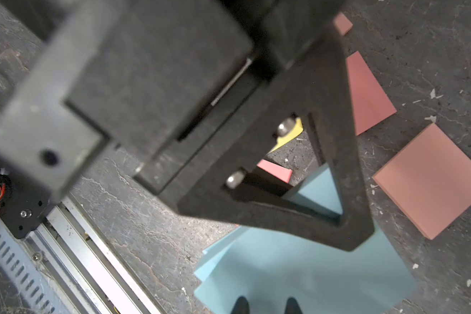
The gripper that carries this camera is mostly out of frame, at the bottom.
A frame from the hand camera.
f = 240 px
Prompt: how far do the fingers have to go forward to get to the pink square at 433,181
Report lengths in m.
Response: 0.151 metres

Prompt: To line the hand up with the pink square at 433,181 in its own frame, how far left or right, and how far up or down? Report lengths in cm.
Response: 16.3 centimetres right, 2.9 centimetres down

